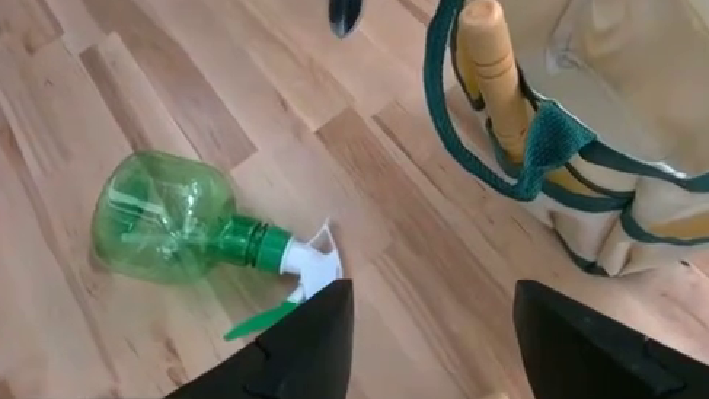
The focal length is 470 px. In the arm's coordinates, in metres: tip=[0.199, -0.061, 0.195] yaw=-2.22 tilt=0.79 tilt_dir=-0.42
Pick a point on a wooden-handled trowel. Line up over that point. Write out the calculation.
Wooden-handled trowel: at (345, 5)
Going straight down, the gripper lands at: (487, 375)
Gap right in the image ~ -0.105 m
Gap up in the image ~ 0.323 m
Image right, in the arm's axes = (cos(yaw), sin(yaw)) = (cos(-2.22), sin(-2.22)) = (-0.605, -0.797)
Image up, in the arm's axes = (-sin(yaw), cos(yaw)) = (0.797, -0.605)
Move = gap right * image right + gap up * image up = -0.105 * (-0.605, -0.797) + 0.323 * (0.797, -0.605) = (0.321, -0.112) m
Goal = tip + move = (0.199, -0.061) + (0.321, -0.112) = (0.520, -0.173) m
Distance to move = sqrt(0.321**2 + (-0.112)**2) = 0.340 m
Lined up already (within 0.02 m)? 0.340 >= 0.02, so no
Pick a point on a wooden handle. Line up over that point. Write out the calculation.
Wooden handle: at (484, 26)
Going straight down, the gripper lands at: (487, 375)
Gap right in the image ~ 0.015 m
Gap up in the image ~ 0.107 m
Image right, in the arm's axes = (cos(yaw), sin(yaw)) = (cos(-2.22), sin(-2.22)) = (-0.605, -0.797)
Image up, in the arm's axes = (-sin(yaw), cos(yaw)) = (0.797, -0.605)
Move = gap right * image right + gap up * image up = 0.015 * (-0.605, -0.797) + 0.107 * (0.797, -0.605) = (0.076, -0.077) m
Goal = tip + move = (0.199, -0.061) + (0.076, -0.077) = (0.275, -0.138) m
Distance to move = sqrt(0.076**2 + (-0.077)**2) = 0.108 m
Lined up already (within 0.02 m)? 0.108 >= 0.02, so no
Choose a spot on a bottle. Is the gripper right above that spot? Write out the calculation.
Bottle: at (171, 229)
Going straight down, the gripper lands at: (487, 375)
Gap right in the image ~ -0.184 m
Gap up in the image ~ 0.082 m
Image right, in the arm's axes = (cos(yaw), sin(yaw)) = (cos(-2.22), sin(-2.22)) = (-0.605, -0.797)
Image up, in the arm's axes = (-sin(yaw), cos(yaw)) = (0.797, -0.605)
Move = gap right * image right + gap up * image up = -0.184 * (-0.605, -0.797) + 0.082 * (0.797, -0.605) = (0.177, 0.097) m
Goal = tip + move = (0.199, -0.061) + (0.177, 0.097) = (0.376, 0.036) m
Distance to move = sqrt(0.177**2 + 0.097**2) = 0.202 m
Lined up (within 0.02 m)? 0.202 >= 0.02, so no
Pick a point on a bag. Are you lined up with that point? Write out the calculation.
Bag: at (682, 63)
Going straight down, the gripper lands at: (487, 375)
Gap right in the image ~ 0.130 m
Gap up in the image ~ 0.170 m
Image right, in the arm's axes = (cos(yaw), sin(yaw)) = (cos(-2.22), sin(-2.22)) = (-0.605, -0.797)
Image up, in the arm's axes = (-sin(yaw), cos(yaw)) = (0.797, -0.605)
Move = gap right * image right + gap up * image up = 0.130 * (-0.605, -0.797) + 0.170 * (0.797, -0.605) = (0.057, -0.206) m
Goal = tip + move = (0.199, -0.061) + (0.057, -0.206) = (0.256, -0.267) m
Distance to move = sqrt(0.057**2 + (-0.206)**2) = 0.214 m
Lined up (within 0.02 m)? 0.214 >= 0.02, so no
